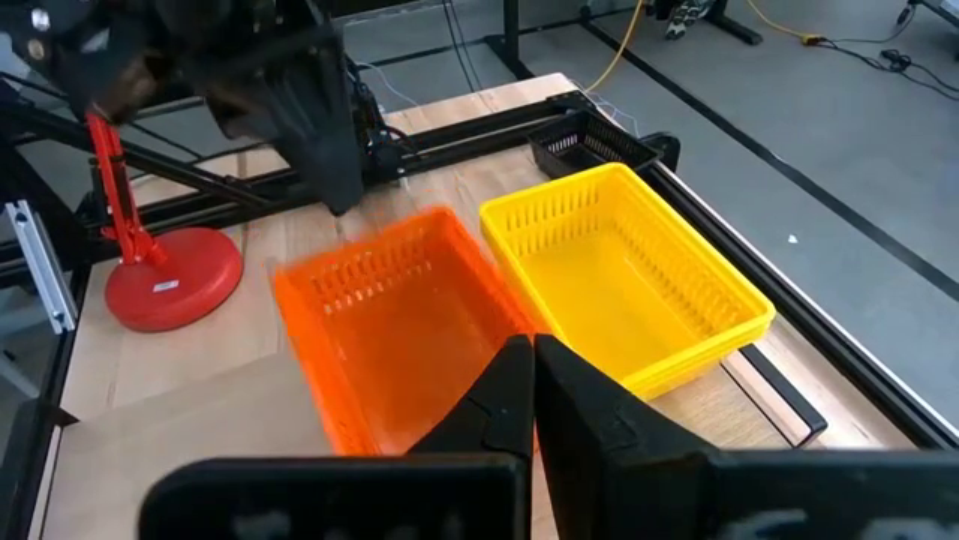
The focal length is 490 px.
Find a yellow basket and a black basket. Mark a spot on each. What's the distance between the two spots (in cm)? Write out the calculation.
Yellow basket: pixel (634, 290), depth ≈ 35.0 cm
Black basket: pixel (577, 143), depth ≈ 74.7 cm
Gap across the image ≈ 21.3 cm
Depth gap = 74.7 - 35.0 = 39.7 cm
Total distance = √(gap across the image² + depth gap²) = √(21.3² + 39.7²) = 45.1 cm
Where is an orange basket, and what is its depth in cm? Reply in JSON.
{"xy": [400, 309], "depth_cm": 36.2}
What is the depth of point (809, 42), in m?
2.908
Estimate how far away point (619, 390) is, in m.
0.077
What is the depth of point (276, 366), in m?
0.338
